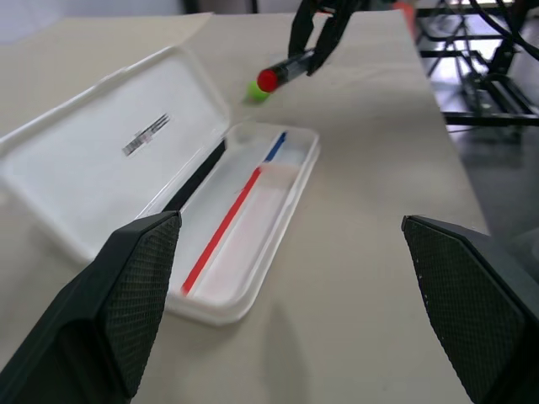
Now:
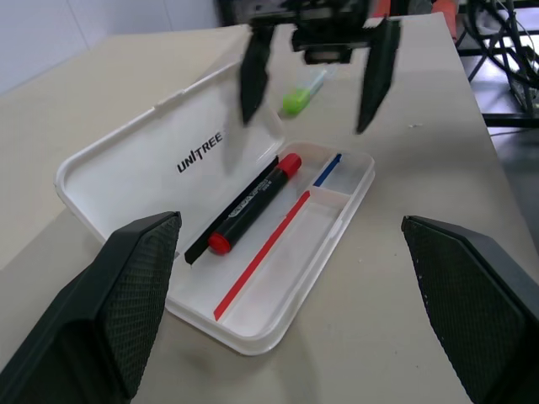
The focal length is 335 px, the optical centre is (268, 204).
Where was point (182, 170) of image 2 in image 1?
[129, 153]
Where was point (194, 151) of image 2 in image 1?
[141, 133]
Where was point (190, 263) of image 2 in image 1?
hidden
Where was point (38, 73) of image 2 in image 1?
out of view
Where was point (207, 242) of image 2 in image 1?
hidden
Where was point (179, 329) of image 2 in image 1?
hidden
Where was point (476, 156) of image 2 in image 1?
[418, 143]
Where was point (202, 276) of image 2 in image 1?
hidden
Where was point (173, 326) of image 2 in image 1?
hidden
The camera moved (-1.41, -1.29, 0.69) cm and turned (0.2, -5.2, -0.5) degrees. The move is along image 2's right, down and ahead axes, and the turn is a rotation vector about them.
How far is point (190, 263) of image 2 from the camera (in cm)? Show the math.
Match in image 1: hidden, so can't triangulate
Estimated depth ≈ 23.6 cm
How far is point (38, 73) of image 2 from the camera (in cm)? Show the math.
Match in image 1: out of view, so can't triangulate
Estimated depth ≈ 65.5 cm
